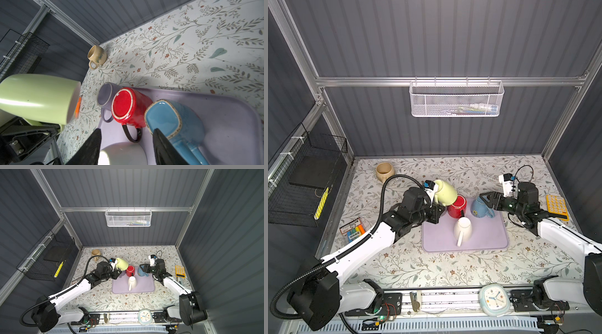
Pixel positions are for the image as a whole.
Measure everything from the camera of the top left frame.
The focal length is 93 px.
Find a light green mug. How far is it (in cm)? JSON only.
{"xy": [37, 98], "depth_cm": 14.7}
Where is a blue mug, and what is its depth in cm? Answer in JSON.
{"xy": [171, 118], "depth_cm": 12.4}
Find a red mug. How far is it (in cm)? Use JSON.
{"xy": [128, 105], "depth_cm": 20.6}
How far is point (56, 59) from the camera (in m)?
0.64
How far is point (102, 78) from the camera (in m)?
0.52
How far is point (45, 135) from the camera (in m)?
0.19
